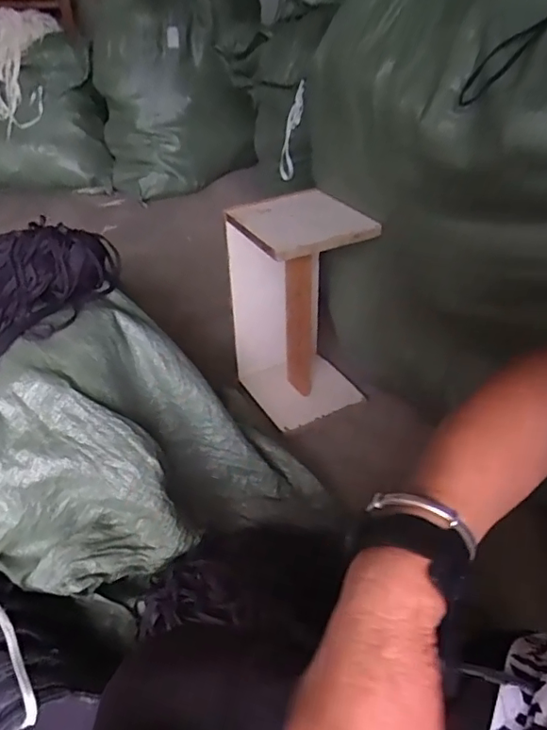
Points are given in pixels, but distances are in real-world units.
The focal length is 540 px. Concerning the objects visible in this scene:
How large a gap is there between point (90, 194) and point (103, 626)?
2.136 m

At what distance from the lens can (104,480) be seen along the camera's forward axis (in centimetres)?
69.9

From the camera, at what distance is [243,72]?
177.8 centimetres

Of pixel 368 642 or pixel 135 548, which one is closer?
pixel 368 642

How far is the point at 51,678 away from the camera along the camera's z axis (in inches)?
23.30

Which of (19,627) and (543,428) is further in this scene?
(19,627)

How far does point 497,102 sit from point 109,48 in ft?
6.503

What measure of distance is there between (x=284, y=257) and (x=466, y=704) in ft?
2.273

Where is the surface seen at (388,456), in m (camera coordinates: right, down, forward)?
(0.235, 0.188, 1.107)

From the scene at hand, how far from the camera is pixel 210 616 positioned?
666mm

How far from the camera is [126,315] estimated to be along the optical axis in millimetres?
864

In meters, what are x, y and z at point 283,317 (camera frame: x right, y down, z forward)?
(0.021, -0.101, 1.146)

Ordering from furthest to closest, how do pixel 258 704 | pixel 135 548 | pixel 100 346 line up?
pixel 100 346
pixel 135 548
pixel 258 704

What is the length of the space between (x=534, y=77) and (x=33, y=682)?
87.6cm

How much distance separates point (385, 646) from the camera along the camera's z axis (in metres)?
0.251

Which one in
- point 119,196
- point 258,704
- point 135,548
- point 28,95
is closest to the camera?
point 258,704

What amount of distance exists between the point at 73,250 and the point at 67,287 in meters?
0.061

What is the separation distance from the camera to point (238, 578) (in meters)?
0.701

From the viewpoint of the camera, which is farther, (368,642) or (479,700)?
(479,700)

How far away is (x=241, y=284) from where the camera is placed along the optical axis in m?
1.096

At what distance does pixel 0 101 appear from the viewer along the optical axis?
2236 mm

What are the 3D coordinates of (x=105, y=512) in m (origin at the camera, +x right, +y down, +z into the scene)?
(-0.236, 0.207, 0.759)

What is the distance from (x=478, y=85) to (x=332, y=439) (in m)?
0.684
